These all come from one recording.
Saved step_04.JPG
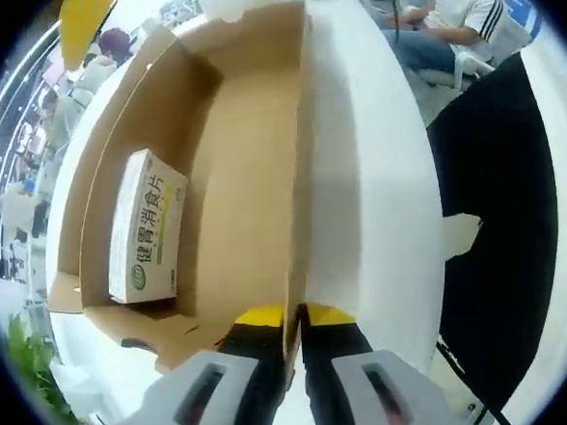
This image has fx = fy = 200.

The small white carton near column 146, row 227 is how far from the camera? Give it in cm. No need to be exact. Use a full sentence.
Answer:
The camera sees the small white carton near column 146, row 227 at a depth of 13 cm.
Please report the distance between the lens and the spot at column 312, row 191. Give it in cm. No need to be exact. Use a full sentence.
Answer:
The photo places the spot at column 312, row 191 at a depth of 16 cm.
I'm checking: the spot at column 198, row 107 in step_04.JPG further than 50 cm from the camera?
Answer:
No
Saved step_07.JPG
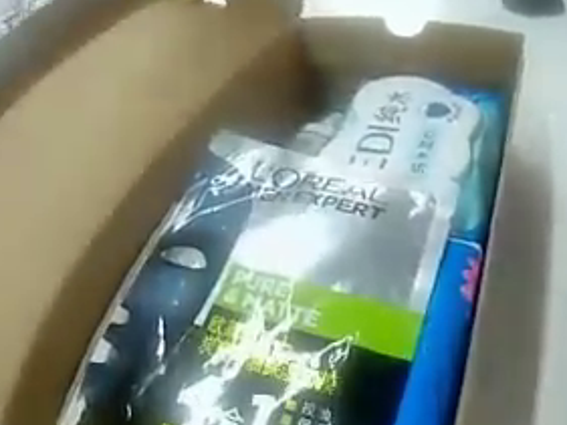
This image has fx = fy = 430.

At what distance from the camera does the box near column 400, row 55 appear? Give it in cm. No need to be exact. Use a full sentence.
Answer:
The box near column 400, row 55 appears at a camera distance of 26 cm.
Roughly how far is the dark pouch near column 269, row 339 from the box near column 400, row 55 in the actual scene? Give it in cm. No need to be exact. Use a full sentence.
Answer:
As the crow flies, the dark pouch near column 269, row 339 to the box near column 400, row 55 is 21 cm.
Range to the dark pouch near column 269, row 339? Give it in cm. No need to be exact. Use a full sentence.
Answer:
In this image, the depth of the dark pouch near column 269, row 339 is roughly 14 cm.
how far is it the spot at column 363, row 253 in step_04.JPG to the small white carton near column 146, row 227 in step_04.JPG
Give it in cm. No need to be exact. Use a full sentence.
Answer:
As the crow flies, the spot at column 363, row 253 in step_04.JPG to the small white carton near column 146, row 227 in step_04.JPG is 17 cm.
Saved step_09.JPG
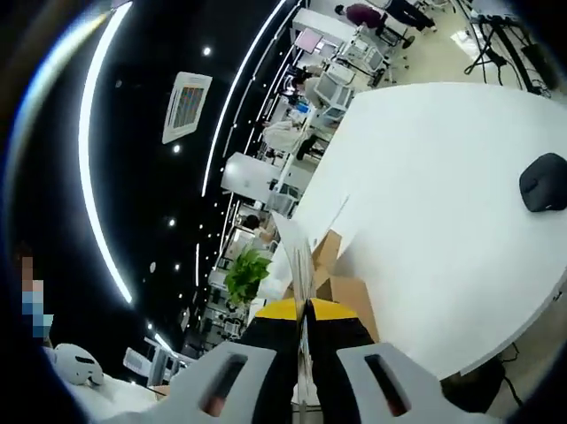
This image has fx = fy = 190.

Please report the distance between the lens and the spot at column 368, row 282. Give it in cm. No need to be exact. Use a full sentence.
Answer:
The spot at column 368, row 282 is at a depth of 39 cm.
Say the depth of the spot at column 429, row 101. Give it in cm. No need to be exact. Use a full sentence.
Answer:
From where the picture was taken, the spot at column 429, row 101 is about 33 cm away.
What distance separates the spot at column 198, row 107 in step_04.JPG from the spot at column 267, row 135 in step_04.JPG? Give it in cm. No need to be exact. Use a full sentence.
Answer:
The spot at column 198, row 107 in step_04.JPG and the spot at column 267, row 135 in step_04.JPG sit about 11 cm from each other.
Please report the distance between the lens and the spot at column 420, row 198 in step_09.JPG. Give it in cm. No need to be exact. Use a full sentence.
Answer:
The estimated depth of the spot at column 420, row 198 in step_09.JPG from the camera is 32 cm.
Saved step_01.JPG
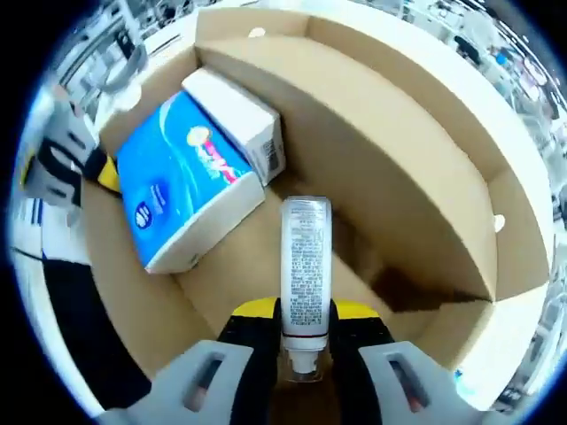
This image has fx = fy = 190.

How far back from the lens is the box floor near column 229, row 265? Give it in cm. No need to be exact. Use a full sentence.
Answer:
The camera sees the box floor near column 229, row 265 at a depth of 14 cm.
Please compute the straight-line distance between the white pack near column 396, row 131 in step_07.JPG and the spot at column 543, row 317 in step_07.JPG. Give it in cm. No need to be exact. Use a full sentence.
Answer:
The segment joining the white pack near column 396, row 131 in step_07.JPG and the spot at column 543, row 317 in step_07.JPG has a length of 12 cm.
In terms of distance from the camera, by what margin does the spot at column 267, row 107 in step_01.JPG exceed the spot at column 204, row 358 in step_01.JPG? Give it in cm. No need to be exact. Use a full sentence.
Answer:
The spot at column 267, row 107 in step_01.JPG is farther from the camera than the spot at column 204, row 358 in step_01.JPG by 5 cm.
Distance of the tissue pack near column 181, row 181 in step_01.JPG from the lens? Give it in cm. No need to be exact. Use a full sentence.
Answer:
Seen from the camera, the tissue pack near column 181, row 181 in step_01.JPG lies at a depth of 9 cm.
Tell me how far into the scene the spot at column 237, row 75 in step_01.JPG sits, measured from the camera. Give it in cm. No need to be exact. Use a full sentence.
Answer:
Measured from the camera, the spot at column 237, row 75 in step_01.JPG is 10 cm away.
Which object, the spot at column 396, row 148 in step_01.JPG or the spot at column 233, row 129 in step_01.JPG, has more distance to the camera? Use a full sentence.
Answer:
Checking the spot at column 396, row 148 in step_01.JPG against the spot at column 233, row 129 in step_01.JPG, the farther from the camera turns out to be the spot at column 233, row 129 in step_01.JPG.
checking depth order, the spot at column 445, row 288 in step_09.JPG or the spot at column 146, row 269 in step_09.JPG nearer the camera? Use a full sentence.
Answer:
Of the spot at column 445, row 288 in step_09.JPG and the spot at column 146, row 269 in step_09.JPG, the camera is closer to the spot at column 445, row 288 in step_09.JPG.
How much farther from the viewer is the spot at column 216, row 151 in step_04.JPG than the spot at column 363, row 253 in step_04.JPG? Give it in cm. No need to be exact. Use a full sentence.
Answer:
Depth-wise, the spot at column 216, row 151 in step_04.JPG exceeds the spot at column 363, row 253 in step_04.JPG by 5 cm.
